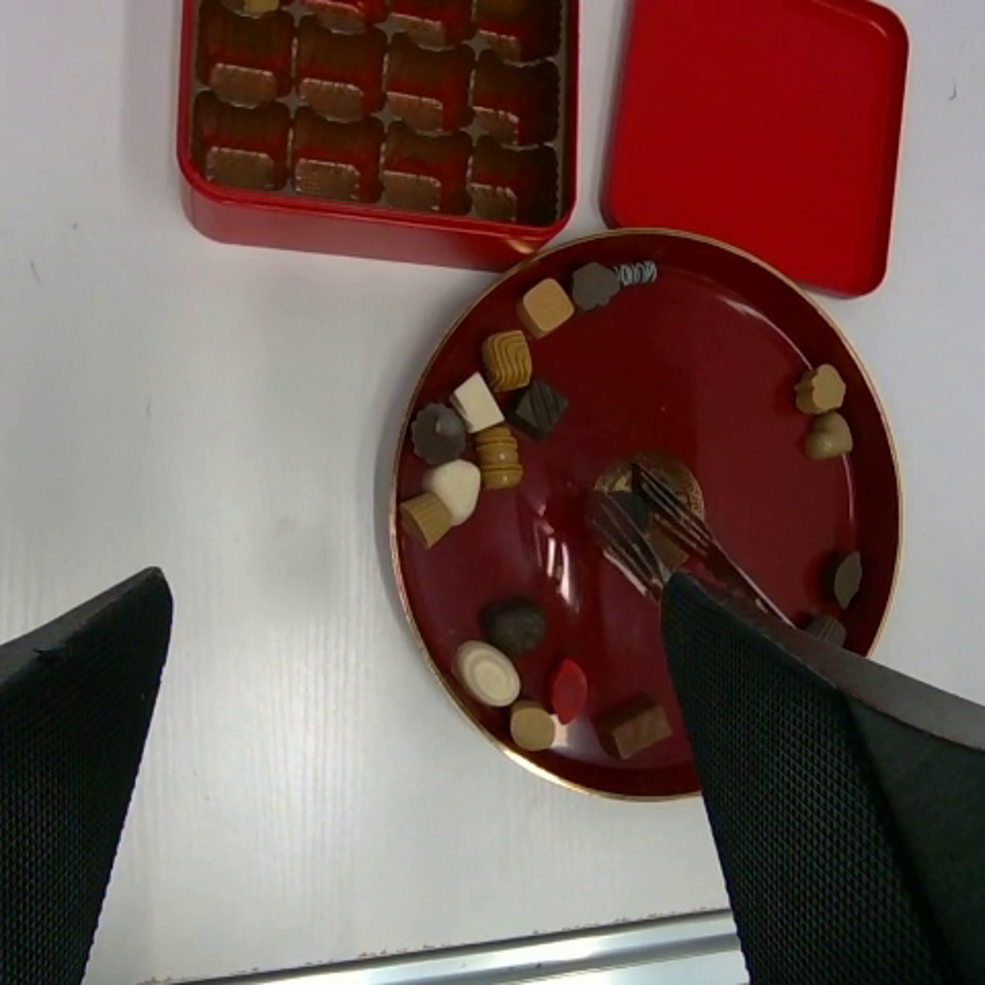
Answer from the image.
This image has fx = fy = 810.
Q: If the robot shifts sideways to the camera's right, does it go away from or toward the red plate at [756, 132]?
A: toward
Q: To slide the red plate at [756, 132] to the horizontal centre of the photo, which way should it move, right or left?
A: left
